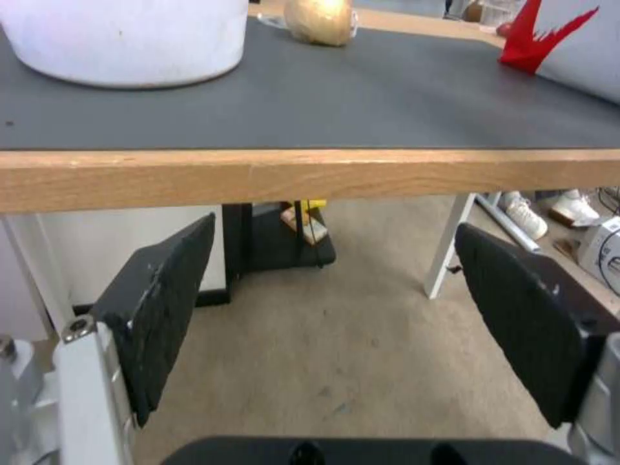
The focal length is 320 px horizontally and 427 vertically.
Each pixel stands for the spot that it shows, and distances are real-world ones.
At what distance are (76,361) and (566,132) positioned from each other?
0.37 metres

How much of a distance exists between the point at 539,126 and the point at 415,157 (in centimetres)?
16.4

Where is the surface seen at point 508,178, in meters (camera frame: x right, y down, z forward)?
(0.154, -0.032, 0.241)

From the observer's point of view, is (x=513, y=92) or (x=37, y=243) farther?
(x=37, y=243)

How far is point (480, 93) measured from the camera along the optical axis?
0.34m

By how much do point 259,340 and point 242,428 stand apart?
230mm

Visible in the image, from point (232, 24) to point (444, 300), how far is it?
1.21 m

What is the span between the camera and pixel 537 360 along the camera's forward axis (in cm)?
8.9

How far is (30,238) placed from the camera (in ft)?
2.62

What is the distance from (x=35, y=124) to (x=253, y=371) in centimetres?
86.5

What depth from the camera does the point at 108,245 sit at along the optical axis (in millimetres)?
920

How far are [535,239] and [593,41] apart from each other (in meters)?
1.49

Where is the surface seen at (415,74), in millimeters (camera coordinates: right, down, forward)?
(124, -140, 365)

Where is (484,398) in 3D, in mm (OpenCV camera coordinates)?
(553, 389, 981)

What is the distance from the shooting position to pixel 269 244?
1309mm

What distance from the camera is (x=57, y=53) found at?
0.680 feet

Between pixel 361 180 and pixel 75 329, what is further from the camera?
pixel 361 180

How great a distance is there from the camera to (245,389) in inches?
36.39

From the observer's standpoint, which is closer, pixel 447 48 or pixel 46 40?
pixel 46 40

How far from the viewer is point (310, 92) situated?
27.6 cm

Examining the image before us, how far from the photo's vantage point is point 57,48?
0.674 ft

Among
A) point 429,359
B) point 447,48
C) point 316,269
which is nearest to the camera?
point 447,48

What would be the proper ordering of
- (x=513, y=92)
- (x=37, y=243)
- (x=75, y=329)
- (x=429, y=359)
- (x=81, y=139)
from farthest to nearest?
(x=429, y=359), (x=37, y=243), (x=513, y=92), (x=81, y=139), (x=75, y=329)
